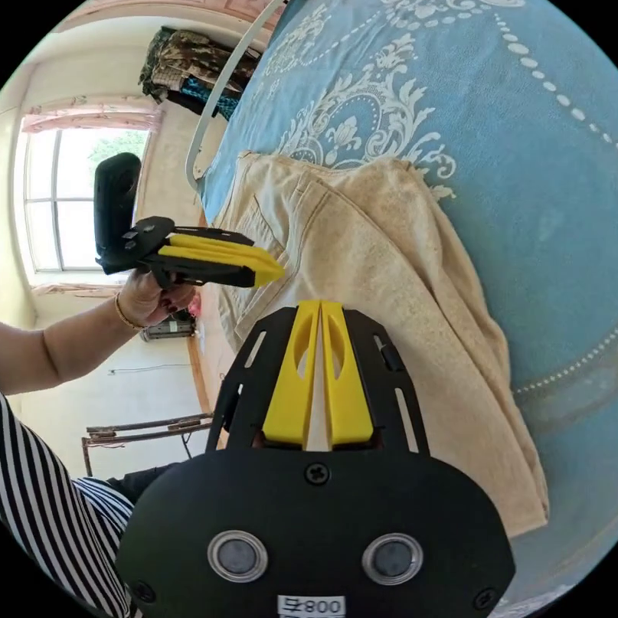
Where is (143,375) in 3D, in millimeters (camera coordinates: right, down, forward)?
(-2743, 1081, 2871)

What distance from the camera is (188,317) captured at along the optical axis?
140.38 inches

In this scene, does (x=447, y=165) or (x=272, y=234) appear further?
(x=272, y=234)

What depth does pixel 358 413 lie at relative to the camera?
65 millimetres

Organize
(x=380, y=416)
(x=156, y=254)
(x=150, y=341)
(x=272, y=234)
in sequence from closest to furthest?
(x=380, y=416)
(x=156, y=254)
(x=272, y=234)
(x=150, y=341)

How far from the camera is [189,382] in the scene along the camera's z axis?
3.23 meters

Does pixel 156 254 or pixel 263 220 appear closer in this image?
pixel 156 254

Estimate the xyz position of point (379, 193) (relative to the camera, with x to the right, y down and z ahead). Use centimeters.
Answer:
(5.3, -8.8, 14.5)

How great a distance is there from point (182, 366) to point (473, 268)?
13.452 feet

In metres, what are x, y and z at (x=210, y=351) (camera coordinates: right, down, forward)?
(-1.407, 0.607, 2.886)

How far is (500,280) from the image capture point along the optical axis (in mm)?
100

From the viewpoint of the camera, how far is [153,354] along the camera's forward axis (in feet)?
10.50

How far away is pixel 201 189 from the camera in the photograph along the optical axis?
2.144 feet

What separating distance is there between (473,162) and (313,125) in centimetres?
21.6

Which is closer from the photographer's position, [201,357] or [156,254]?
[156,254]

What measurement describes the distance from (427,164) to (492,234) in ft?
0.24

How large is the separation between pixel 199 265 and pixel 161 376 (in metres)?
3.92

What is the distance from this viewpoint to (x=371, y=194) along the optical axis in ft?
0.49

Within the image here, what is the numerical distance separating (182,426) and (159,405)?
2.46m

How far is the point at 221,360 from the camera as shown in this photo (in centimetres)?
252.1

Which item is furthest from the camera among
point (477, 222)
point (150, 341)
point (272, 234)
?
point (150, 341)

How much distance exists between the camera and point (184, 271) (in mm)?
146

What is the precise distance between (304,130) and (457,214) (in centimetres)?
24.6
